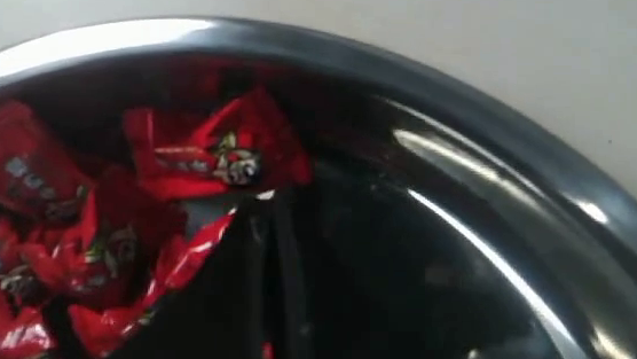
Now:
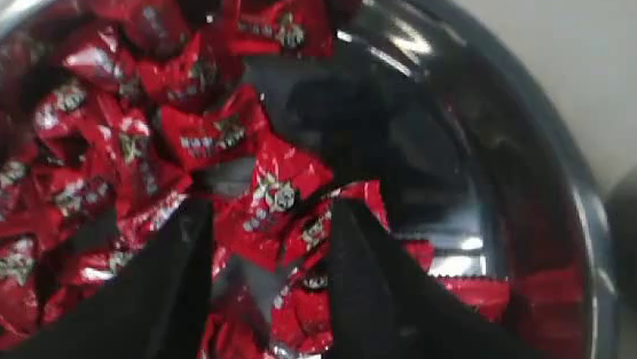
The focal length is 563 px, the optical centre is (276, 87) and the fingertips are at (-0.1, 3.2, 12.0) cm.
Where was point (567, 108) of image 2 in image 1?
out of view
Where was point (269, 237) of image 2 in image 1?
out of view
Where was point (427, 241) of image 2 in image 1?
out of view
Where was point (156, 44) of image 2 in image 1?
[43, 206]
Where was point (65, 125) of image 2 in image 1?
out of view
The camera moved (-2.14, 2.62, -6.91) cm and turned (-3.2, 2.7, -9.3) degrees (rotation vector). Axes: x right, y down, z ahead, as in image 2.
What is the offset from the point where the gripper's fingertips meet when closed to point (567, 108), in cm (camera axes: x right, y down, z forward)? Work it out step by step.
Same point in image 1: out of view, so can't triangulate
Estimated depth ≈ 20.3 cm
Right of the camera = (x - centre x) * depth / focal length = (567 - 276) * 20.3 / 563 = 10.5 cm
Down from the camera = (y - centre y) * depth / focal length = (108 - 87) * 20.3 / 563 = 0.8 cm
From the fingertips = (right, down, depth) - fingertips = (10.5, 0.8, 20.3) - (-0.1, 3.2, 12.0) = (10.6, -2.4, 8.3) cm
Would closing now pinch that exact spot? no
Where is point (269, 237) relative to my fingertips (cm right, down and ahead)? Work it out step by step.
Same point in image 1: out of view, so can't triangulate
Estimated depth ≈ 19.9 cm
Right of the camera = (x - centre x) * depth / focal length = (269 - 276) * 19.9 / 563 = -0.2 cm
Down from the camera = (y - centre y) * depth / focal length = (237 - 87) * 19.9 / 563 = 5.3 cm
From the fingertips = (right, down, depth) - fingertips = (-0.2, 5.3, 19.9) - (-0.1, 3.2, 12.0) = (-0.1, 2.1, 7.9) cm
Would closing now pinch that exact spot? no
